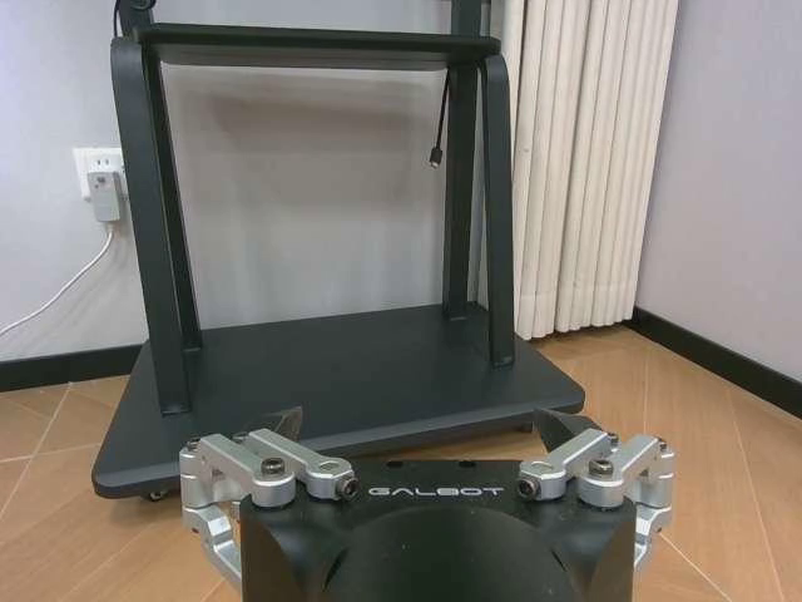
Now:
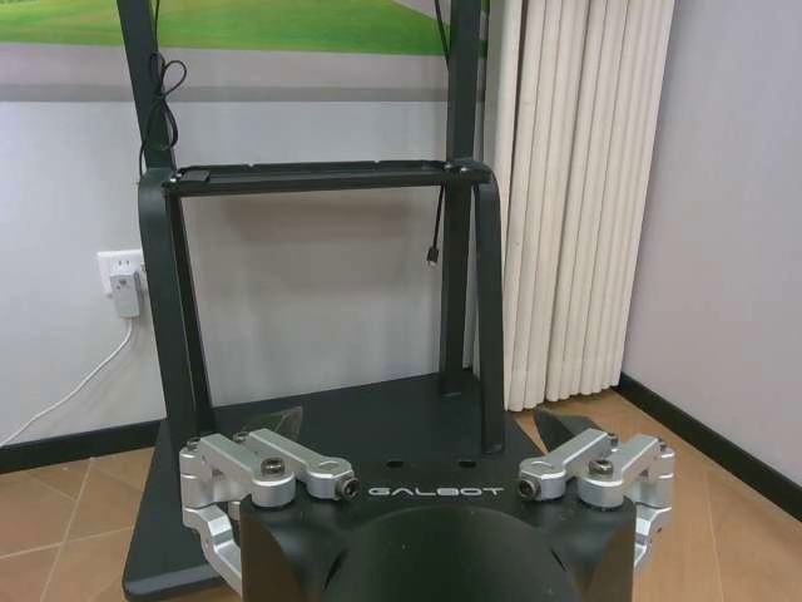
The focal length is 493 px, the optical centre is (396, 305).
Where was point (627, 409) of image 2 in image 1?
[641, 342]
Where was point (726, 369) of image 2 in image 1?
[752, 282]
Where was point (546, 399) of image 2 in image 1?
[556, 330]
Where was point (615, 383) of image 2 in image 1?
[629, 316]
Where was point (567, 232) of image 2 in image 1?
[579, 140]
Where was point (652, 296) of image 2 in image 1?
[669, 216]
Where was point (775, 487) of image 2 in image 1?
out of view
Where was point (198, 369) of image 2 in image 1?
[182, 275]
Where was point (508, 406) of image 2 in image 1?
[517, 333]
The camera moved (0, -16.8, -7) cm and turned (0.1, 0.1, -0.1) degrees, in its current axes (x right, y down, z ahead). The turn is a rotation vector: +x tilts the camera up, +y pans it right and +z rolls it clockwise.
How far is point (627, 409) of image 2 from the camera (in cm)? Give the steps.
In image 1: (641, 342)
Lens distortion: small
Corrected for the turn = (641, 342) rotated by (-0.1, -0.1, 0.1) degrees = (640, 343)
Disparity in y = 343 - 409 = -66 px
Pixels from centre = 343 - 305 = 38 px
Depth = (focal length * move down - pixels from centre * move ahead) / disparity = (493 * (-16.8) - 38 * (-7)) / (-66) = (-8282.4 - (-266)) / (-66) = -8016.4 / (-66) = 121.5 cm
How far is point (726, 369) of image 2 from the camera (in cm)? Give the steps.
In image 1: (752, 282)
Lens distortion: small
Corrected for the turn = (752, 282) rotated by (-0.1, -0.1, 0.1) degrees = (751, 284)
Disparity in y = 284 - 369 = -85 px
Pixels from centre = 284 - 305 = -21 px
Depth = (focal length * move down - pixels from centre * move ahead) / disparity = (493 * (-16.8) - (-21) * (-7)) / (-85) = (-8282.4 - 147) / (-85) = -8429.4 / (-85) = 99.2 cm
